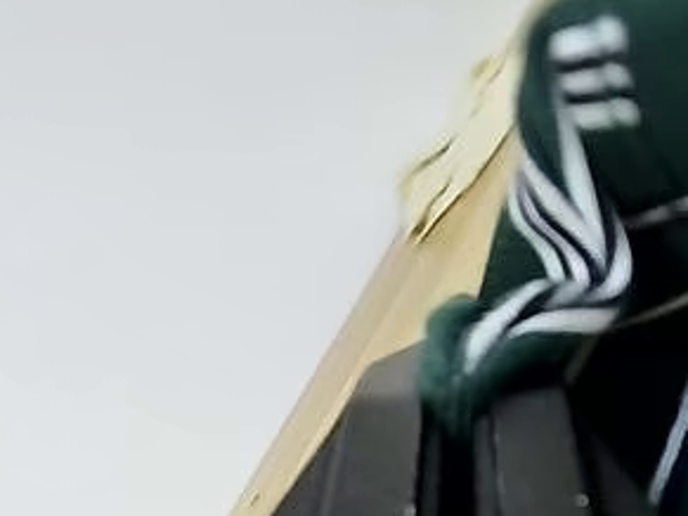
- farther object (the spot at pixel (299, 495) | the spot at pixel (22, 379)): spot at pixel (22, 379)
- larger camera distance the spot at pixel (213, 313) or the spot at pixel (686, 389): spot at pixel (213, 313)
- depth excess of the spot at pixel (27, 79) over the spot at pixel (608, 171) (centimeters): 58
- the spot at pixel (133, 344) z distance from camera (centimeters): 66
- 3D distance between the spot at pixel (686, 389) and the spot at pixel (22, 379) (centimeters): 63
